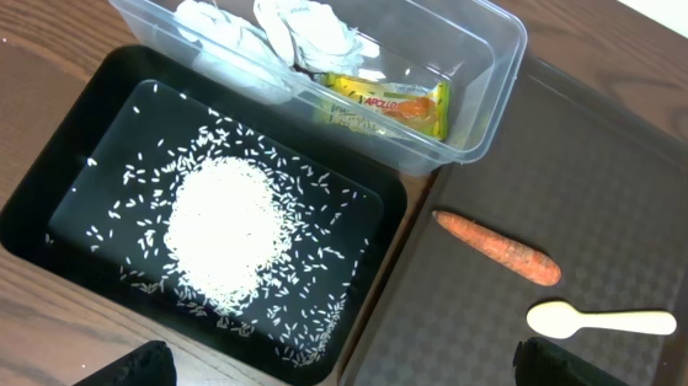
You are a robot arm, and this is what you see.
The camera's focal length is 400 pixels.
If I wanted my jaws lined up with the black tray located at <147, 102>, how far would I slide sideways? Left 6.8in.
To point my fingers straight at the black tray located at <147, 102>, up or down in my image? Up.
Camera view: the carrot located at <510, 253> left or right of the gripper? Right.
